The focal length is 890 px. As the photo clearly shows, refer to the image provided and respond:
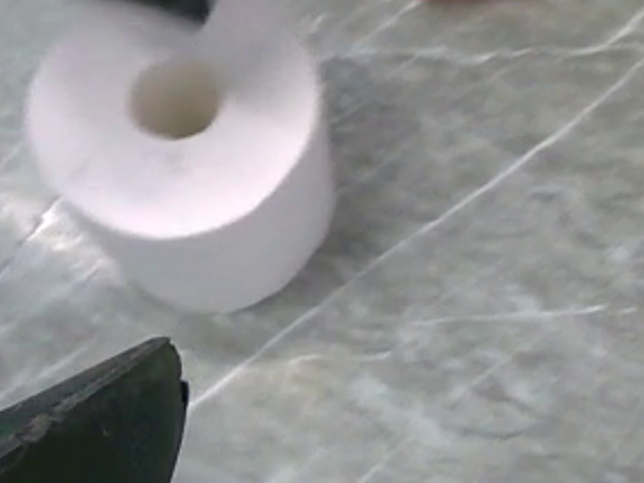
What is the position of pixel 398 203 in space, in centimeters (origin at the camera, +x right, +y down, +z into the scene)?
(3.8, -1.9, 43.7)

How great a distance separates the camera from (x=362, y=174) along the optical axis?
17.48 inches

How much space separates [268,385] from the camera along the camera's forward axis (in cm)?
41.0

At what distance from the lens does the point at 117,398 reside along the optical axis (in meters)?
0.128

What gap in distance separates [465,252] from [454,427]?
3.35 inches

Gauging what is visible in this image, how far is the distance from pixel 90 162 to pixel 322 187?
3.76 inches

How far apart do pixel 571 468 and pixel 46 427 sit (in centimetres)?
32.5

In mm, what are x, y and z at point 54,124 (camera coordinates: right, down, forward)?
(-97, -43, 345)

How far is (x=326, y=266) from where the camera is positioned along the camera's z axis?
0.428 meters

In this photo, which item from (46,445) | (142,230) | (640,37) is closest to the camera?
(46,445)

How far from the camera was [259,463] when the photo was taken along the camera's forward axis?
0.398m

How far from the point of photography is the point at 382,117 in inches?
17.88

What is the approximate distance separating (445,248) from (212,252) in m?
0.128

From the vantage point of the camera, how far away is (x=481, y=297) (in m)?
0.418

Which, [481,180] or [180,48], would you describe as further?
[481,180]

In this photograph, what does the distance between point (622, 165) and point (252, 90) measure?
0.203 meters

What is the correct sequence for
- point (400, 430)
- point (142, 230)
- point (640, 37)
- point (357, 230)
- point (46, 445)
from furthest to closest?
point (640, 37)
point (357, 230)
point (400, 430)
point (142, 230)
point (46, 445)

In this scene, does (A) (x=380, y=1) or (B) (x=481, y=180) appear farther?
(A) (x=380, y=1)

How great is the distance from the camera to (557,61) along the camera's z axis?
46.1 centimetres

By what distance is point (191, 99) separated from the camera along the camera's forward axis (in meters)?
0.358

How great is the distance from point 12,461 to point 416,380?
31.9 centimetres

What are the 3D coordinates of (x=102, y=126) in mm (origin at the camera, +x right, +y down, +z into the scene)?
(-80, -42, 344)

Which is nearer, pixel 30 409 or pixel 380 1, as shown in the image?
pixel 30 409
